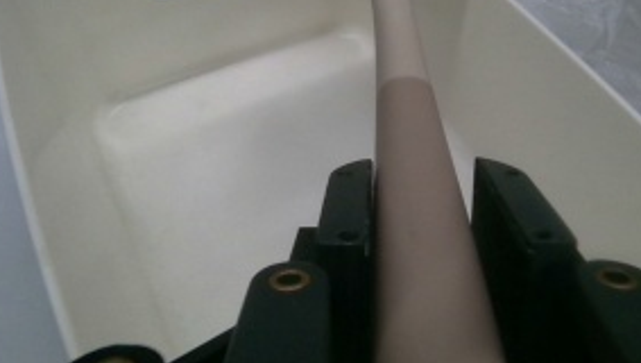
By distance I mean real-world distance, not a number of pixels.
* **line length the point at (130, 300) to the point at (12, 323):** 2.6 inches
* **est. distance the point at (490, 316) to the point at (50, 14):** 9.6 inches
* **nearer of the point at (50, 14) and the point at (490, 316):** the point at (490, 316)
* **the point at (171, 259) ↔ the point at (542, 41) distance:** 7.9 inches
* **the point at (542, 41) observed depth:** 8.1 inches
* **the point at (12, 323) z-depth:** 9.2 inches
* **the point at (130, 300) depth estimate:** 8.3 inches
